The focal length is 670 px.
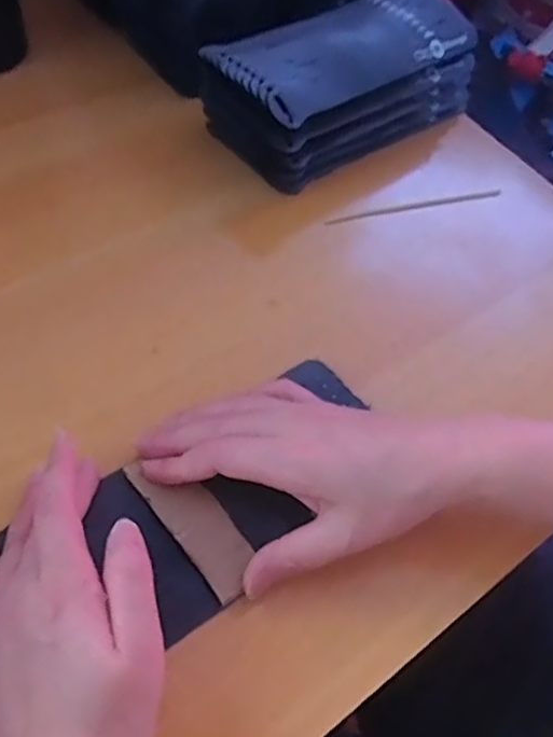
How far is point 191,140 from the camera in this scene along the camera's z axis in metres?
0.51

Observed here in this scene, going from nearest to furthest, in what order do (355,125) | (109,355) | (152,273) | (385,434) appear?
(385,434), (109,355), (152,273), (355,125)

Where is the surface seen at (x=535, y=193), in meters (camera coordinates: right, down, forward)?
(0.192, -0.130, 0.499)

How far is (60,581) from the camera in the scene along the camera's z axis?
264 mm

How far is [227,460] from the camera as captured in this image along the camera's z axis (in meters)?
0.32

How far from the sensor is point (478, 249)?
0.47m

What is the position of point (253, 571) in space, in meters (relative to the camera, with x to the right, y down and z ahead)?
(-0.011, 0.094, 0.307)

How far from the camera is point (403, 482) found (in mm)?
298

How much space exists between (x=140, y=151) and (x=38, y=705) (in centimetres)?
37.7

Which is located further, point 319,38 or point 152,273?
point 319,38

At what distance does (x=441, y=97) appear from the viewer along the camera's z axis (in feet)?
1.78

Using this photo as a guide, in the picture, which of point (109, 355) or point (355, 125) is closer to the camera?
point (109, 355)

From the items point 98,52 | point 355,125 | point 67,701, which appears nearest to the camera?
point 67,701

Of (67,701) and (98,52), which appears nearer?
(67,701)

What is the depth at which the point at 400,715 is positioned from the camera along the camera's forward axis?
36.8cm

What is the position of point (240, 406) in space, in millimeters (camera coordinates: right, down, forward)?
(-18, 20, 340)

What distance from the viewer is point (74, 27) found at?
1.988 feet

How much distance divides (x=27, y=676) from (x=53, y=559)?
0.04 m

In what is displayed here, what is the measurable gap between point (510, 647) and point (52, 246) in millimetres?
381

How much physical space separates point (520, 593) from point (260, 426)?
0.746 ft

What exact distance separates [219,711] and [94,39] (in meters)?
0.55

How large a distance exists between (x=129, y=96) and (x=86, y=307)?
213 millimetres

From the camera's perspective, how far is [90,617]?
0.26 metres
